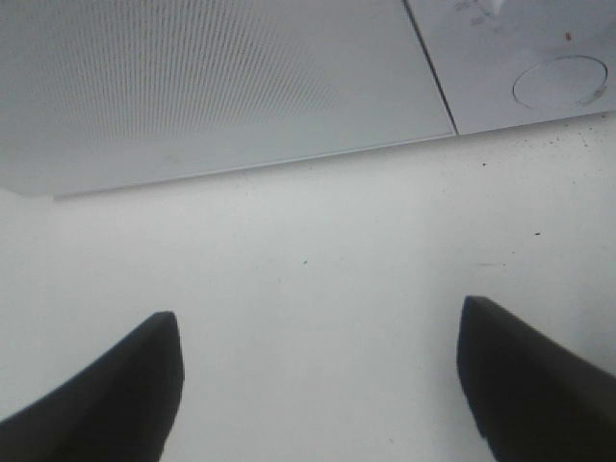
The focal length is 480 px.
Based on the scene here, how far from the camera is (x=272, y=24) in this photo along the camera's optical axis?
172 millimetres

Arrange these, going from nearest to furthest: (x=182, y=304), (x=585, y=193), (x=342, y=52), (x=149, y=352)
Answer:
(x=149, y=352) → (x=342, y=52) → (x=585, y=193) → (x=182, y=304)

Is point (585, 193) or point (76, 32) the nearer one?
point (76, 32)

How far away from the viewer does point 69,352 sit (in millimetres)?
320

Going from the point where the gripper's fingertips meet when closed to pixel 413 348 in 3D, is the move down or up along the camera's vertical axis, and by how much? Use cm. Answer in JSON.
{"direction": "down", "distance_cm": 3.3}

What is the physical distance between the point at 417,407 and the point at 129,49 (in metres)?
0.194

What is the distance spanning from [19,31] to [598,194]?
250 millimetres

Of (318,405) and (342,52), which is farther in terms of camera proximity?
(318,405)

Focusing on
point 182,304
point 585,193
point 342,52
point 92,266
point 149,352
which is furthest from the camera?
point 92,266

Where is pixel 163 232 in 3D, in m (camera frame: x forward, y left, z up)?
(0.333, 0.101, -0.013)

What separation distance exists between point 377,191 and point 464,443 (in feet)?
0.427

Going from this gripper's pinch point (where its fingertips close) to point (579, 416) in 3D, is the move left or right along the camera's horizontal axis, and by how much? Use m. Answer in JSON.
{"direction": "right", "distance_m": 0.041}

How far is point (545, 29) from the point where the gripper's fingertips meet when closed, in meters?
0.113

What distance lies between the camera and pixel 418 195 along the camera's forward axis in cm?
25.8

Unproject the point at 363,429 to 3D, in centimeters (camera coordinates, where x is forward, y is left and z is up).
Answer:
(22.3, -2.5, -10.0)

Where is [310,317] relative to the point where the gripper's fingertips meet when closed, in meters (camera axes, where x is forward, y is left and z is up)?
(0.136, -0.001, -0.024)

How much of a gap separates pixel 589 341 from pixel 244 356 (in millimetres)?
165

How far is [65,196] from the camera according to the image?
39.8cm

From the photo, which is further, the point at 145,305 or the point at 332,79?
the point at 145,305

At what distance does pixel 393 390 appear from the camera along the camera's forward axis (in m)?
0.224

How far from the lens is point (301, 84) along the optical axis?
20.1 centimetres

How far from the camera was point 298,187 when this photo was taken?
295 mm

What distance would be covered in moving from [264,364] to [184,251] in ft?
0.326

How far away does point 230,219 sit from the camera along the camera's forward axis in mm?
309

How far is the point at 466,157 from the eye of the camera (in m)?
0.254

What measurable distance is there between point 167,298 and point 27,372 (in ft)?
0.387

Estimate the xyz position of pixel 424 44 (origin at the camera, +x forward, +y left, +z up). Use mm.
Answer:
(175, -42, 61)
